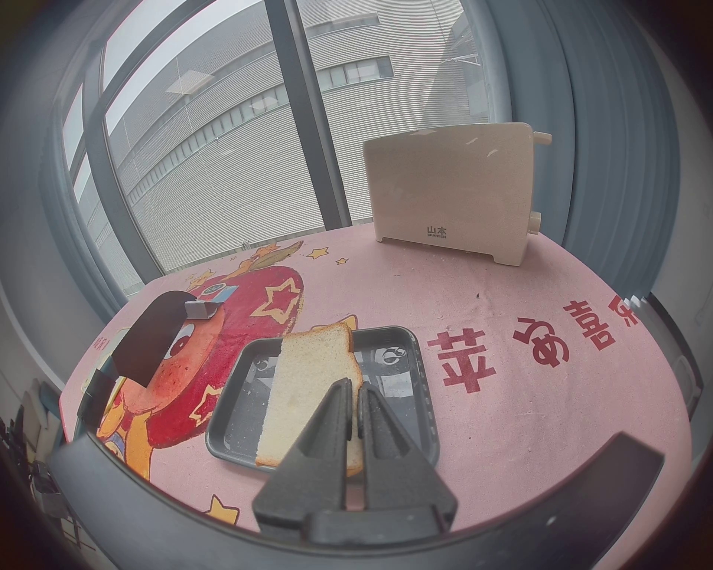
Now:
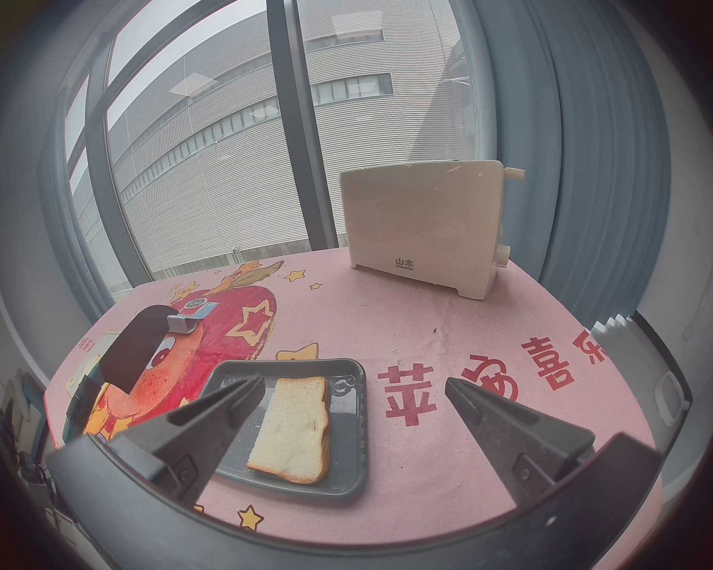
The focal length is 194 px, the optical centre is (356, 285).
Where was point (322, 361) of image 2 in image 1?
[364, 331]
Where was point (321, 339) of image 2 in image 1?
[358, 310]
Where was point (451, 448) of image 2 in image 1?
[516, 412]
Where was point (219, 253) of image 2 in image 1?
[230, 248]
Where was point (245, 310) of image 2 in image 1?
[269, 289]
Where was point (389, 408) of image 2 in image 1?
[446, 375]
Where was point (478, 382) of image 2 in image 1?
[530, 344]
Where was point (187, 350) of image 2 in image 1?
[208, 335]
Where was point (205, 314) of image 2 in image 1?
[226, 298]
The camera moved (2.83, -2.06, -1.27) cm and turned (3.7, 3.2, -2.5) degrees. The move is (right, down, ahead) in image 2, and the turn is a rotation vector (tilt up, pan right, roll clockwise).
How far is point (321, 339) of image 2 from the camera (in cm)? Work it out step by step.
Match in image 1: (358, 310)
Lens distortion: small
Corrected for the turn = (358, 310) rotated by (-3.7, -3.2, 2.5) degrees = (346, 323)
Parallax in x = 346 - 321 = 25 px
Pixels from centre = 346 - 356 = -10 px
Depth = (focal length * move right - pixels from centre * move ahead) / parallax = (194 * 2.83 - (-10) * (-1.27)) / 25 = (549.02 - 12.7) / 25 = 536.32 / 25 = 21.5 cm
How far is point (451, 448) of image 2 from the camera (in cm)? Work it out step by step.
Match in image 1: (516, 412)
Lens distortion: too large to triangulate
Estimated depth ≈ 10.0 cm
